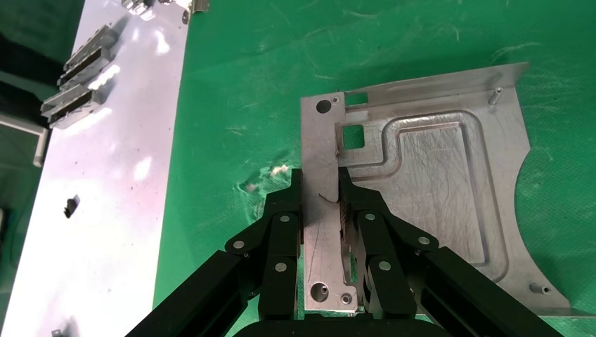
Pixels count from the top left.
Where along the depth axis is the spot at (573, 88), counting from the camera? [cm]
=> About 15.6 cm.
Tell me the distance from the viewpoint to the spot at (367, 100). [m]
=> It's roughly 0.191 m from the lens.
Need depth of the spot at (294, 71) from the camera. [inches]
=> Looks like 9.1 in.
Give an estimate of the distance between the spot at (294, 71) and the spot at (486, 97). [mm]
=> Looks like 129 mm.
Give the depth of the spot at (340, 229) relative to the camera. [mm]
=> 147 mm from the camera.
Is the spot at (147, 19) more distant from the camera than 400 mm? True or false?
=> true
